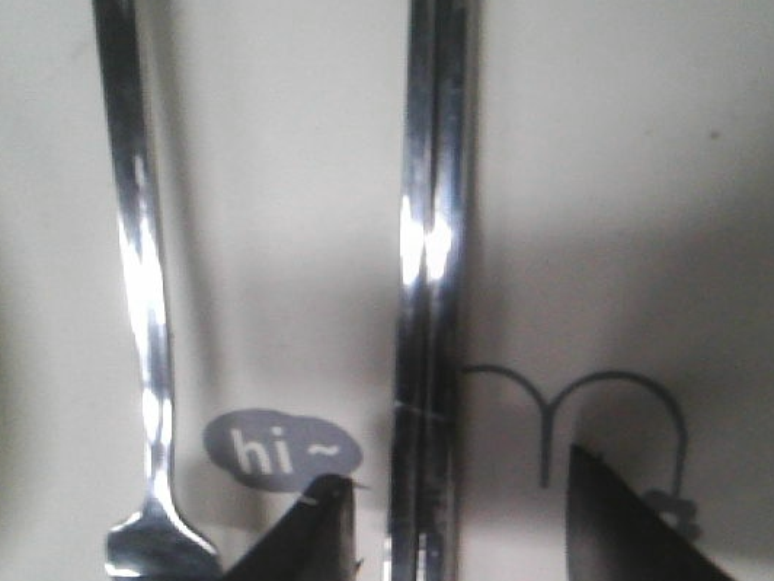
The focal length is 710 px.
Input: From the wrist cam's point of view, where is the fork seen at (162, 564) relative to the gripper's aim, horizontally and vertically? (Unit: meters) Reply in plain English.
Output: Getting the TCP in line with the fork seen at (162, 564) takes 0.057 m to the left and 0.017 m down.
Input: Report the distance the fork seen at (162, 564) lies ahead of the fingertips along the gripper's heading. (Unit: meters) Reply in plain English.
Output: The axial distance from the jaws to the fork seen at (162, 564) is 0.012 m.
